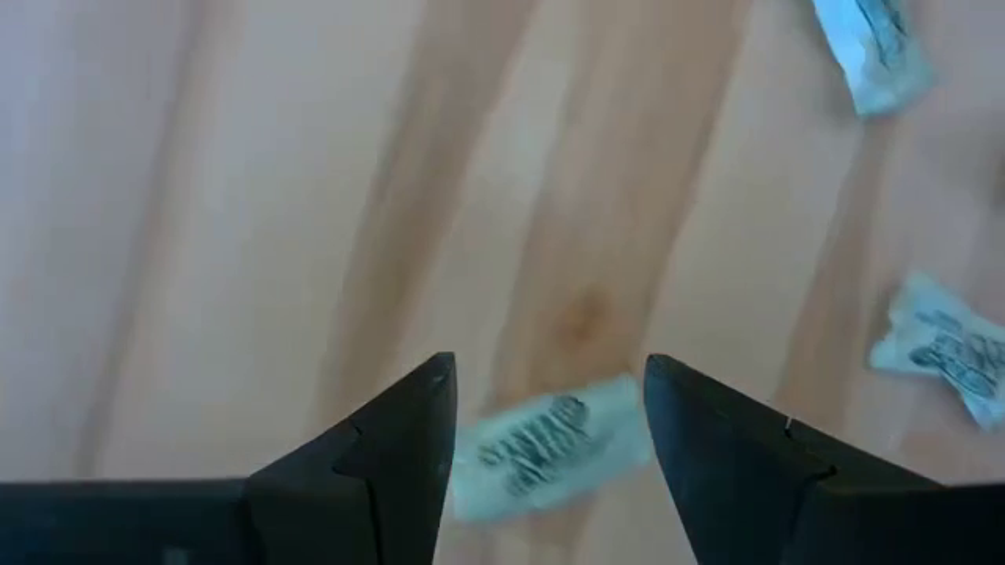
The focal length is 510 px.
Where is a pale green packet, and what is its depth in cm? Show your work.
Position in the image: (539, 454)
Opposite edges: (533, 400), (559, 502)
Apparent span = √((559 − 533)² + (502 − 400)²) = 105 px
Physical span ≈ 3.2 cm
Depth = focal length × physical span ÷ apparent span = 510 × 3.2 ÷ 105 = 15.5 cm
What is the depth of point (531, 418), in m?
0.144
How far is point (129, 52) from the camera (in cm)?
12.8
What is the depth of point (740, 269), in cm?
14.8
